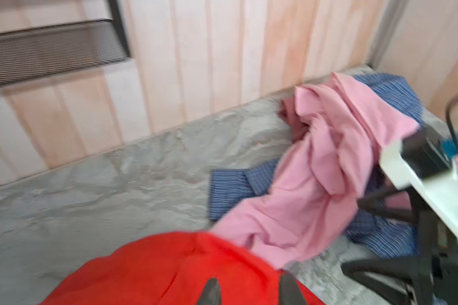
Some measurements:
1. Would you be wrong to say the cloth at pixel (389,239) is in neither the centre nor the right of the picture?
yes
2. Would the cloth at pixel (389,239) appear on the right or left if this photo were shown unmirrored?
right
